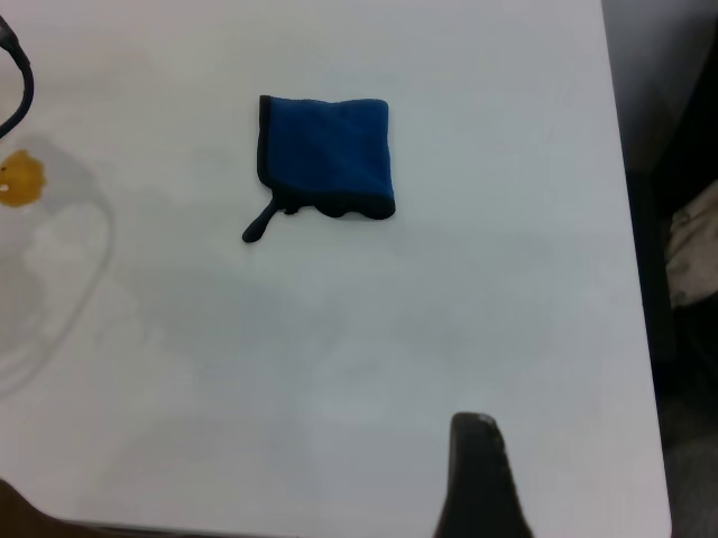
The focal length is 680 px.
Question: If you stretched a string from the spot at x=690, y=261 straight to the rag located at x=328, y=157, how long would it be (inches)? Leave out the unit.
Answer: 19.5

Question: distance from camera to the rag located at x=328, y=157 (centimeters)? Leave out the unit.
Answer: 57.2

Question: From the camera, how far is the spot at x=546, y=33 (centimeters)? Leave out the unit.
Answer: 65.8

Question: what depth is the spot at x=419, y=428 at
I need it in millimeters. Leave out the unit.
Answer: 484

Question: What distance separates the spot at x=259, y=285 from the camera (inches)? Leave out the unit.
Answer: 20.8

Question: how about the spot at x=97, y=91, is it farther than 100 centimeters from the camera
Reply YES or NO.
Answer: NO

